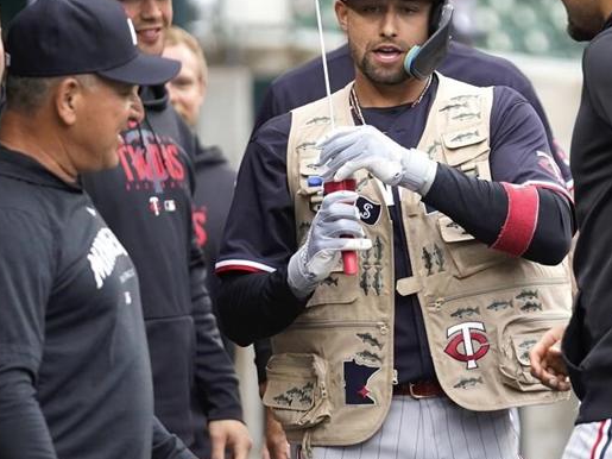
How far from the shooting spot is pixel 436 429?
9.10 metres

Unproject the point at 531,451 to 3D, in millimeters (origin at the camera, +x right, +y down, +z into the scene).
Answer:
(1345, 1320, 23248)

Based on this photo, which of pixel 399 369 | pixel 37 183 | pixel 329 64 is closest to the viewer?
pixel 37 183

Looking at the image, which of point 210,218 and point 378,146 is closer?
point 378,146

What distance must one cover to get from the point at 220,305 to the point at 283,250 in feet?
0.67

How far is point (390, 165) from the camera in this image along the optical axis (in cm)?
856

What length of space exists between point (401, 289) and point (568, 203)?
1.53 ft

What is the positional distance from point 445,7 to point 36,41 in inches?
78.0

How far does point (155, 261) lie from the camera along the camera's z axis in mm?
10015

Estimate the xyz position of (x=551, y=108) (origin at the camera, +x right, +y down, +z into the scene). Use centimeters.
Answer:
(160, -78, 2529)

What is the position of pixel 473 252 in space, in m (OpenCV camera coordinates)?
(0.40, 0.05, 9.22)

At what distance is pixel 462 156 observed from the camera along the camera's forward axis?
30.6 ft

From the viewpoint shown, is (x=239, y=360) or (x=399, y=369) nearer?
(x=399, y=369)

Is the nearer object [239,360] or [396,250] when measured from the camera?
[396,250]

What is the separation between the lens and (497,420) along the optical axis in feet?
30.5

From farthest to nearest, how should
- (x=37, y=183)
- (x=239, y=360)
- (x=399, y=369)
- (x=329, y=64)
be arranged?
(x=239, y=360) → (x=329, y=64) → (x=399, y=369) → (x=37, y=183)

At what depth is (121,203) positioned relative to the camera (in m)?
9.90

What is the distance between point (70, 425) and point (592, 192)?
4.52 ft

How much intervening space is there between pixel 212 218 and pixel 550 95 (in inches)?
532

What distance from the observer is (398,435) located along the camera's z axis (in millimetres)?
9053

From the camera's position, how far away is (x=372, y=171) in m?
8.59

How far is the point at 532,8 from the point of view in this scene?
28.7 metres

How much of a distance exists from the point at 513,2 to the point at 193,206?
17.8 metres
